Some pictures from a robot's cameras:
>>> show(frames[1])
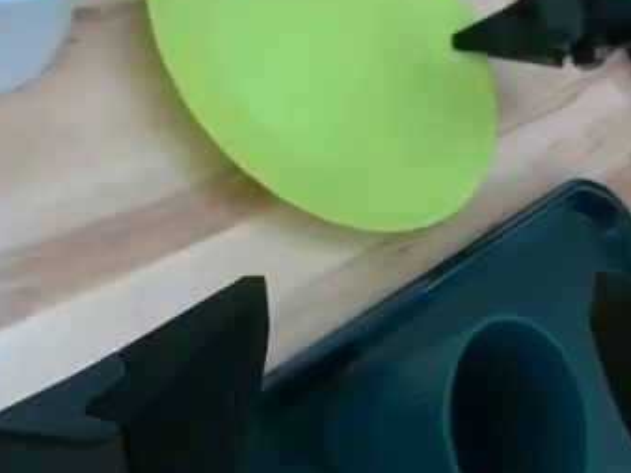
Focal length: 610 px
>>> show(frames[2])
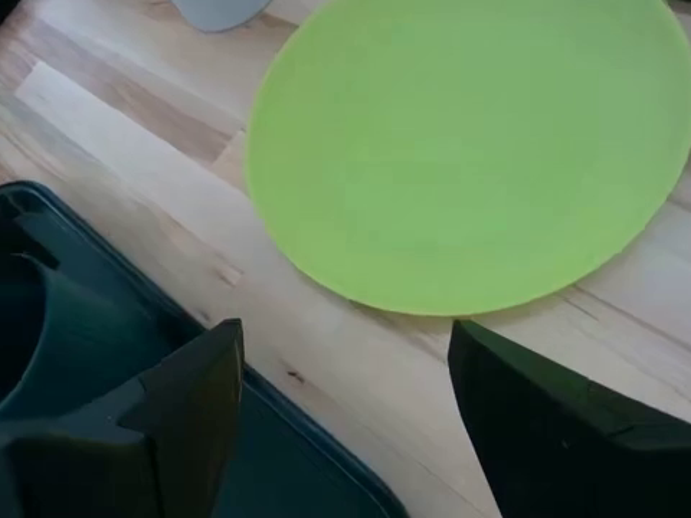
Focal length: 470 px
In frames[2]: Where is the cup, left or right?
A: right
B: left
B
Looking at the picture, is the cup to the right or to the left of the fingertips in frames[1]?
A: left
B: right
B
